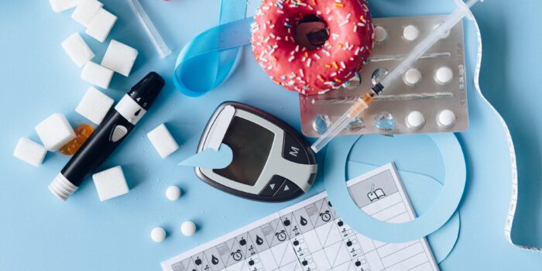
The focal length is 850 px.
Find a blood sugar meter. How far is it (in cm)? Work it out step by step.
Position in the image: (258, 155)
Edges: (207, 125), (310, 184)
Size in pixels = sqrt((310 - 207)^2 + (184 - 125)^2) = 119 px
Actual size: about 7.9 cm
Distance = focal length * actual size / size in pixels = 850 * 7.9 / 119 = 56.4 cm
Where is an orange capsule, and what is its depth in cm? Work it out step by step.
Position in the image: (77, 139)
Edges: (65, 154), (90, 125)
Size in pixels = sqrt((90 - 65)^2 + (154 - 125)^2) = 38 px
Actual size: about 2.6 cm
Distance = focal length * actual size / size in pixels = 850 * 2.6 / 38 = 58.2 cm
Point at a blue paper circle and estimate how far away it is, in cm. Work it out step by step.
Position in the image: (396, 228)
Edges: (328, 194), (461, 193)
Size in pixels = sqrt((461 - 328)^2 + (194 - 193)^2) = 133 px
Actual size: about 9.0 cm
Distance = focal length * actual size / size in pixels = 850 * 9.0 / 133 = 57.5 cm
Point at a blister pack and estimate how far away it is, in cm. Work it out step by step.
Position in the image: (406, 94)
Edges: (301, 125), (464, 59)
Size in pixels = sqrt((464 - 301)^2 + (125 - 59)^2) = 176 px
Actual size: about 11.7 cm
Distance = focal length * actual size / size in pixels = 850 * 11.7 / 176 = 56.5 cm
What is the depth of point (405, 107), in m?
0.566
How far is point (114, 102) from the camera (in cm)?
57.5
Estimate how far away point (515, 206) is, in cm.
57.2
